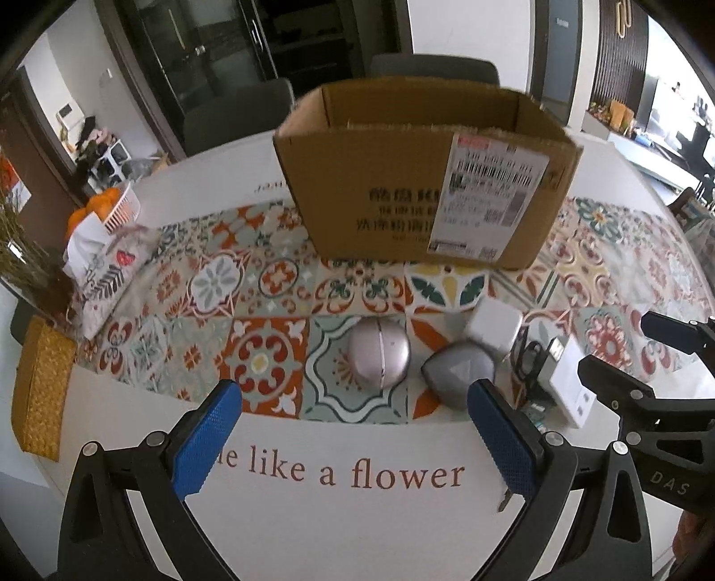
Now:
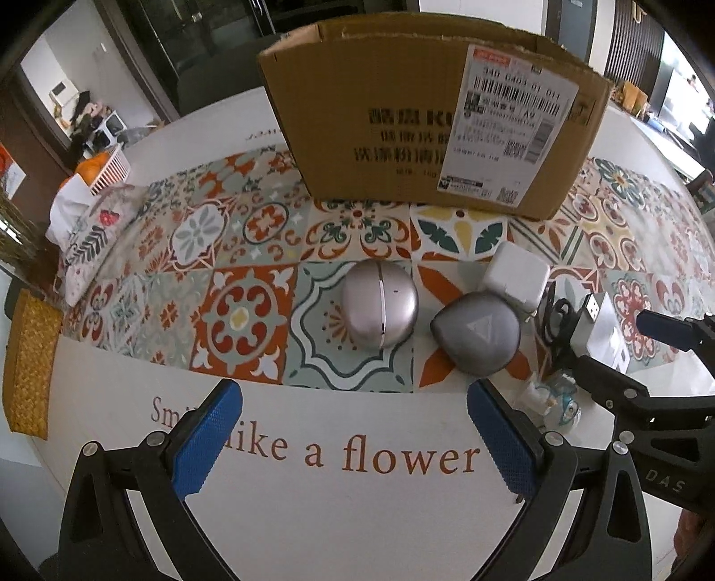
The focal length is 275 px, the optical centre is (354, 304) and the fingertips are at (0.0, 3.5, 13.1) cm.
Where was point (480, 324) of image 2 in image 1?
[461, 368]
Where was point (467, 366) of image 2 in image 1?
[450, 401]
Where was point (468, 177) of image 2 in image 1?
[453, 240]
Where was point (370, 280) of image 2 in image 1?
[371, 332]
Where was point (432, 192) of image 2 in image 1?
[423, 253]
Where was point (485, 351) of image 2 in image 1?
[465, 390]
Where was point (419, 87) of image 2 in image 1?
[412, 171]
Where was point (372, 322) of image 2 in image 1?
[373, 367]
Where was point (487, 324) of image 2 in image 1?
[466, 368]
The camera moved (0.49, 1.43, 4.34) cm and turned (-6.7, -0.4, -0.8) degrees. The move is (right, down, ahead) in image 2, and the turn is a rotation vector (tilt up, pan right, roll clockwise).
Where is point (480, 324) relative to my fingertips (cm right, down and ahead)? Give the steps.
In image 1: (461, 368)
Lens distortion: small
Without the rotation = (461, 368) rotated by (6.7, 0.4, 0.8) degrees = (460, 336)
Parallax in x = 460 - 480 = -20 px
Pixels from centre = 460 - 354 = 106 px
Depth = (focal length · move right - pixels from centre · move ahead) / parallax = (275 · 0.49 - 106 · 4.34) / (-20) = (134.75 - 460.04) / (-20) = -325.29 / (-20) = 16.3 cm
Right of the camera ≈ 8.0 cm
Down from the camera ≈ 1.3 cm
Offset = (right, down, depth) - fingertips = (8.0, 1.3, 16.3) - (0.0, 3.5, 13.1) = (8.0, -2.2, 3.2) cm
Between the fingers? no
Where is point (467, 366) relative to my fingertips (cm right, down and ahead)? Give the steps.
In image 1: (450, 401)
Lens distortion: too large to triangulate
Depth by eye ≈ 15.7 cm
Right of the camera ≈ 7.0 cm
Down from the camera ≈ 3.8 cm
Offset = (right, down, depth) - fingertips = (7.0, 3.8, 15.7) - (0.0, 3.5, 13.1) = (7.0, 0.3, 2.6) cm
Between the fingers? no
